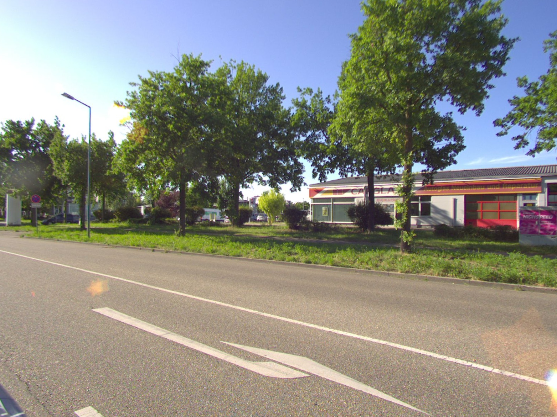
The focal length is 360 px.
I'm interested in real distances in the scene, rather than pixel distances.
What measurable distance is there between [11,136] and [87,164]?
12.6 meters

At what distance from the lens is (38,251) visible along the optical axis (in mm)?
15578

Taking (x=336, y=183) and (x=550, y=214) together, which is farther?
(x=336, y=183)

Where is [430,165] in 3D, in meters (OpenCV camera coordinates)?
(7.95, -2.20, 18.81)

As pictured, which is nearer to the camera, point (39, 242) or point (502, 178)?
point (39, 242)

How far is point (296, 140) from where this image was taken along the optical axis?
2826 centimetres

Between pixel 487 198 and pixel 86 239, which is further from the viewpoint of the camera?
pixel 487 198

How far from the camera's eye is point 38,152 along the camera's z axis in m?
36.3

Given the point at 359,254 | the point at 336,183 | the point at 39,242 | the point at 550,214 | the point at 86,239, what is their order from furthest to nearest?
the point at 336,183
the point at 39,242
the point at 86,239
the point at 550,214
the point at 359,254

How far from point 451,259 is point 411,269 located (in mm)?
1801

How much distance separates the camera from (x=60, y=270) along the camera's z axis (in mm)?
9730

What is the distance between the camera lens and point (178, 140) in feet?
56.9

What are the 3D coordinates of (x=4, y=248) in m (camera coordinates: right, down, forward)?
(-13.01, 1.86, 16.57)

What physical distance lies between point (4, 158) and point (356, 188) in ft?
104

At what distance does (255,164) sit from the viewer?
27.5 metres

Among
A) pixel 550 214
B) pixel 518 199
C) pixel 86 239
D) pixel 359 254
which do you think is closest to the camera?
pixel 359 254

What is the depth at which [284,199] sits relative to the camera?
4202 centimetres

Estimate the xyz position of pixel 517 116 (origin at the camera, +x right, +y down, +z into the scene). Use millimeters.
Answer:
(11276, -4207, 17045)

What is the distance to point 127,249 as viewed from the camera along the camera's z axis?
1758 centimetres

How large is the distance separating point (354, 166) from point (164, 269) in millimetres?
14037

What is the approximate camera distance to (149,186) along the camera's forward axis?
74.3 feet

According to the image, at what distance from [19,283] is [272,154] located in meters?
20.6

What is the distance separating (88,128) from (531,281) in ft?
77.0
